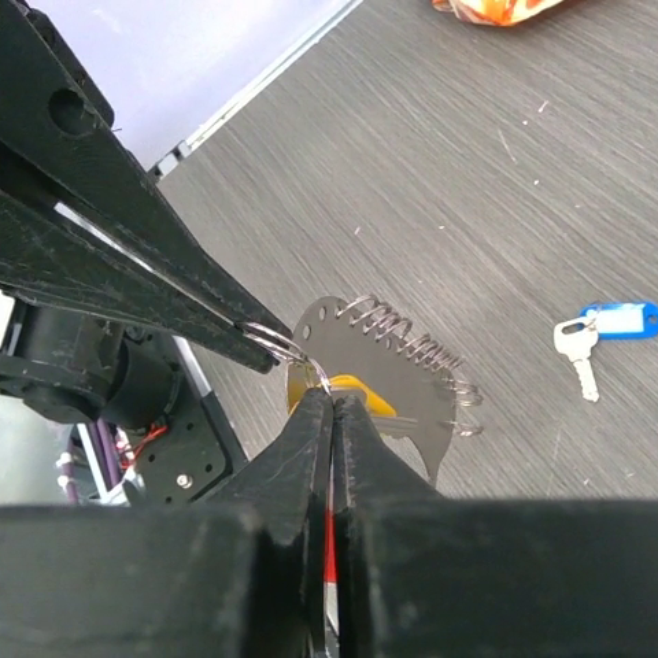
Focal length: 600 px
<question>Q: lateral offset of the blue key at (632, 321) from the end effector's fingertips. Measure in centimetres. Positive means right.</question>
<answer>17.5</answer>
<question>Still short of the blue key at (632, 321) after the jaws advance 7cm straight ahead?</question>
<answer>Yes.</answer>
